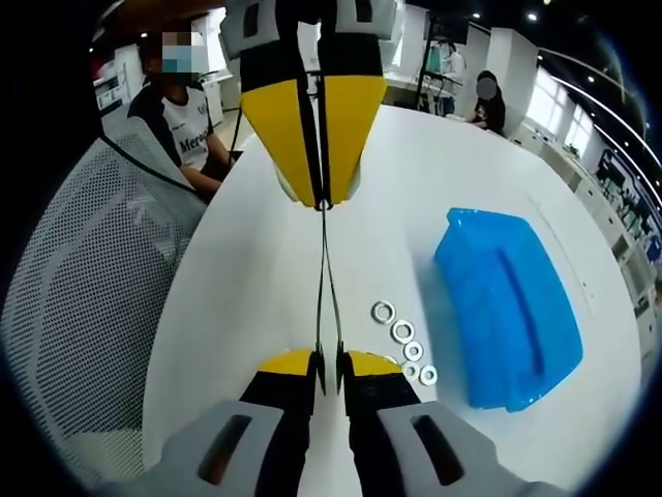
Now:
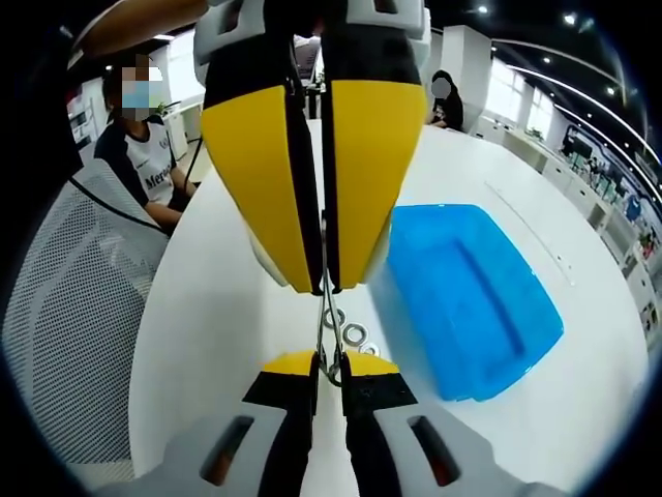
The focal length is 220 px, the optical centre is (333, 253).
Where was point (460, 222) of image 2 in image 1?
[508, 232]
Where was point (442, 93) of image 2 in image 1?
[486, 94]
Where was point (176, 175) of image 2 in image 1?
[212, 141]
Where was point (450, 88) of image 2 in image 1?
[495, 90]
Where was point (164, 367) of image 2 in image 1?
[192, 345]
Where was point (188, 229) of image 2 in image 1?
[228, 198]
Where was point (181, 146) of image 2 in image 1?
[217, 114]
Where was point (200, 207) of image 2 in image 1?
[242, 176]
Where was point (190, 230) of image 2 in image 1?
[231, 199]
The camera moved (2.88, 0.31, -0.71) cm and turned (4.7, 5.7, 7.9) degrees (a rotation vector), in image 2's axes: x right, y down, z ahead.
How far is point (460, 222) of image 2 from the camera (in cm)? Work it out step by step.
Same point in image 1: (508, 232)
Lens distortion: too large to triangulate
Estimated depth ≈ 21.1 cm
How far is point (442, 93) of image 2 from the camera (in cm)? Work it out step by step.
Same point in image 1: (486, 94)
Lens distortion: too large to triangulate
Estimated depth ≈ 154.3 cm
